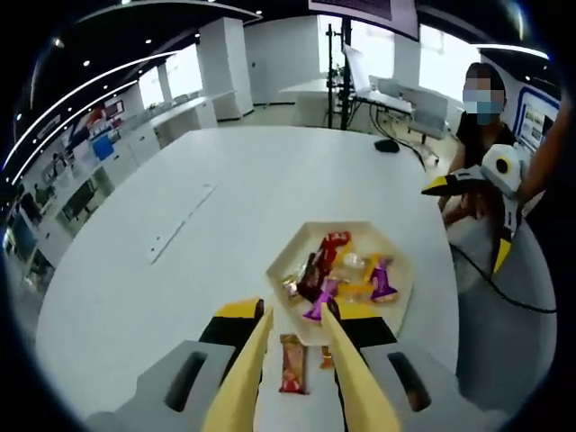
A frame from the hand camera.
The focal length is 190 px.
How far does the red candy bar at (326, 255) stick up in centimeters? 4
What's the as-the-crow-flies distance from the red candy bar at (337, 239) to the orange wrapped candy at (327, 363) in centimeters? 19
